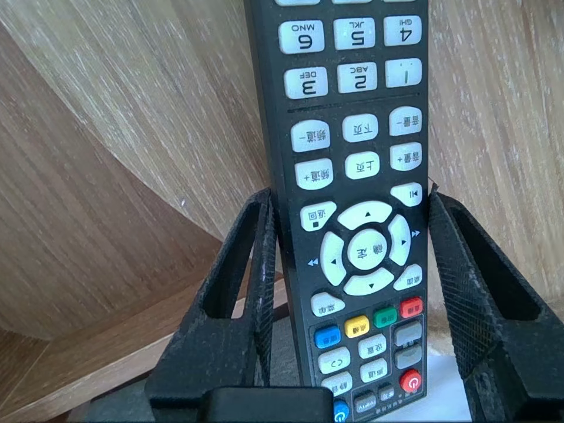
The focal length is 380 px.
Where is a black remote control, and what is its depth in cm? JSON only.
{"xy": [338, 49], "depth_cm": 9.7}
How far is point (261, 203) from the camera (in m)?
0.108
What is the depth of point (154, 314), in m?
0.220
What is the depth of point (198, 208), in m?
0.131
